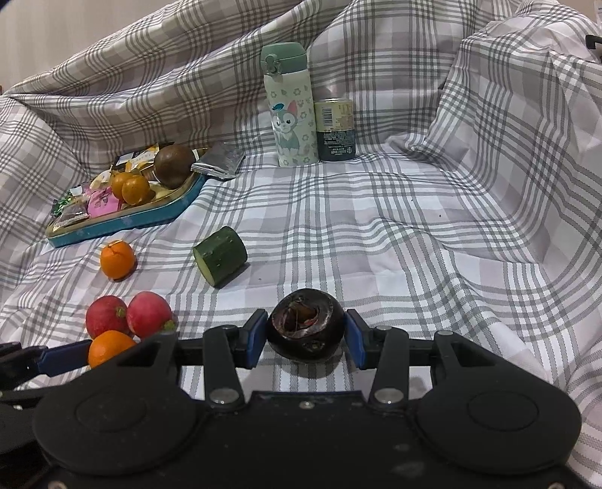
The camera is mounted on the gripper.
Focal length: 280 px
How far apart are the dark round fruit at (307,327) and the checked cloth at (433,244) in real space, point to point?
Roughly 12.9 cm.
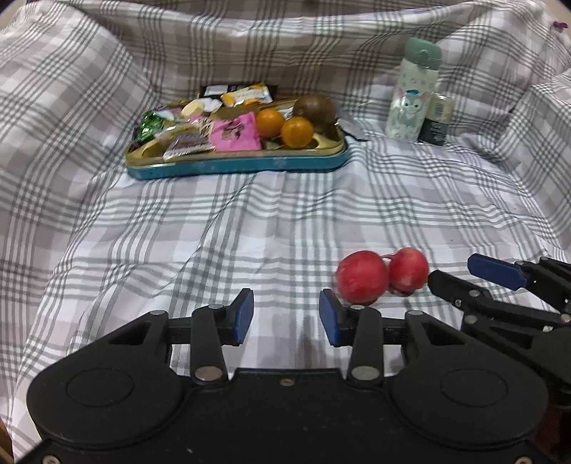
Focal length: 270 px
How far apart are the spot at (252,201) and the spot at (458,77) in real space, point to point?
Roughly 43.4 cm.
